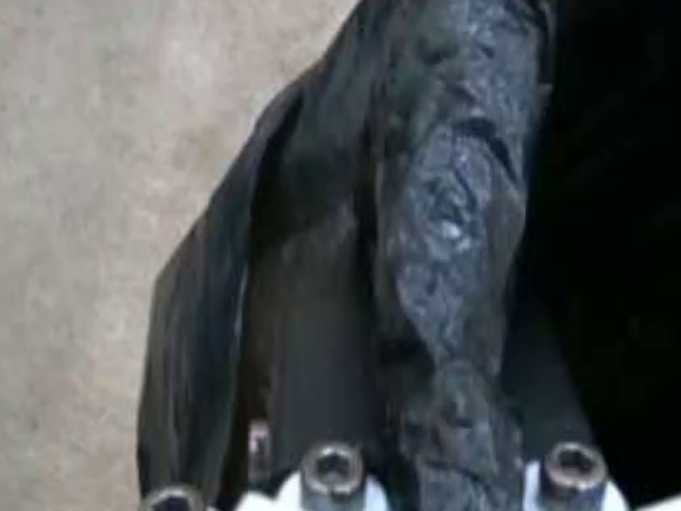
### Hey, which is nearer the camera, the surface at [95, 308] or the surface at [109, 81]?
The nearer one is the surface at [95, 308].

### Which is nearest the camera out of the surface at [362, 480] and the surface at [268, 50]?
The surface at [362, 480] is the nearer one.

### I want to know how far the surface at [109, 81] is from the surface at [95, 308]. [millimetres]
roughly 193 mm

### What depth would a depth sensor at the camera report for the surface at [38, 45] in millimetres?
It's 692 mm away.

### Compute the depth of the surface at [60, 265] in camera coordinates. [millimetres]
Around 579 mm.

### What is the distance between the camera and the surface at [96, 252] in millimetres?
Looks like 595 mm.

